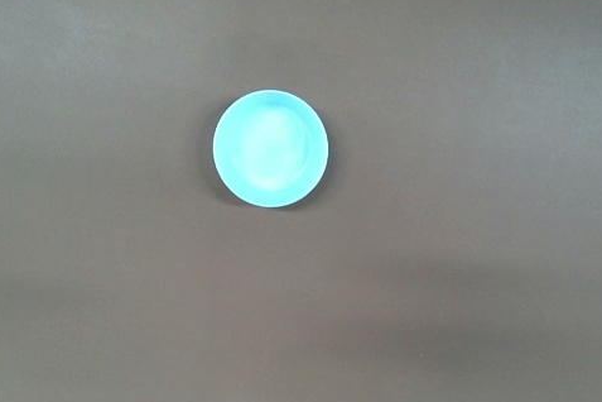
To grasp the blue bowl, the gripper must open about 12 cm.
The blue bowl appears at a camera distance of 55 cm.
